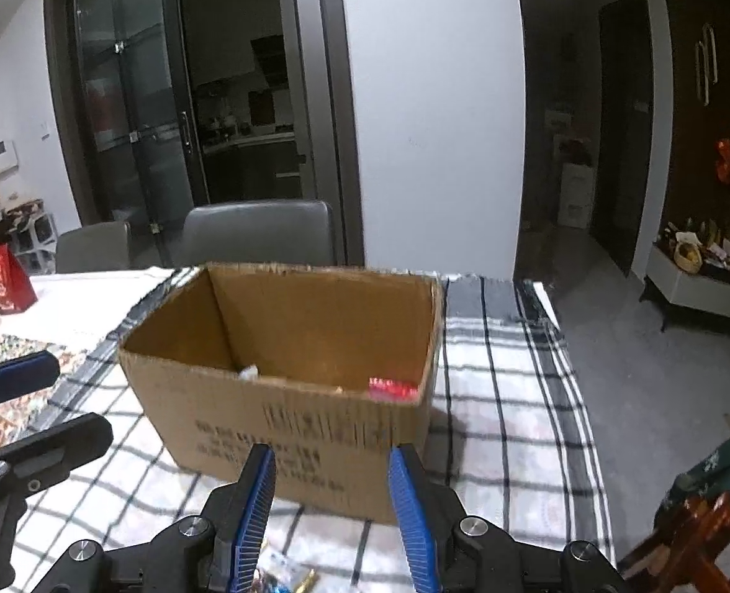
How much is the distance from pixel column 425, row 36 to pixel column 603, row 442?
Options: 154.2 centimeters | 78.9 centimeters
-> 154.2 centimeters
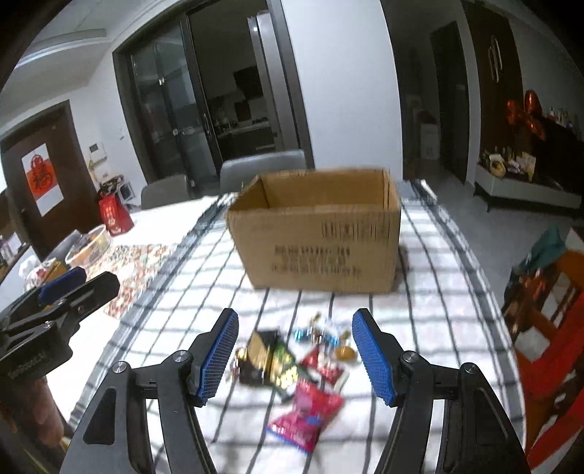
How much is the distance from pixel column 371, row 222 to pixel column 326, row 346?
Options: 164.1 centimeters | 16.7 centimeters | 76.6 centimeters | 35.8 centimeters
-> 16.7 centimeters
